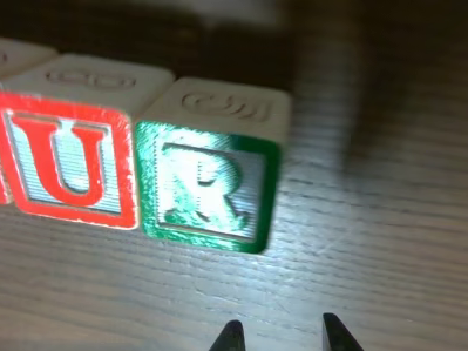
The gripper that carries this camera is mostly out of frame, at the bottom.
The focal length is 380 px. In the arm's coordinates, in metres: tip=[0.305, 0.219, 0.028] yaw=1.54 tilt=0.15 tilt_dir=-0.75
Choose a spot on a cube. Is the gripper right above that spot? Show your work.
Cube: at (211, 130)
Where the gripper would land: (284, 254)
Error right in the image ≈ -0.012 m
Error up in the image ≈ 0.054 m
Image right, in the arm's axes = (cos(yaw), sin(yaw)) = (cos(1.54), sin(1.54)) = (0.031, 1.000)
Image up, in the arm's axes = (-sin(yaw), cos(yaw)) = (-1.000, 0.031)
Move = error right × image right + error up × image up = -0.012 × (0.031, 1.000) + 0.054 × (-1.000, 0.031) = (-0.054, -0.010) m
Target = tip + move = (0.305, 0.219) + (-0.054, -0.010) = (0.251, 0.209) m
Distance to move = √((-0.054)² + (-0.010)²) = 0.055 m
Lined up (within 0.02 m)? 0.055 ≥ 0.02, so no
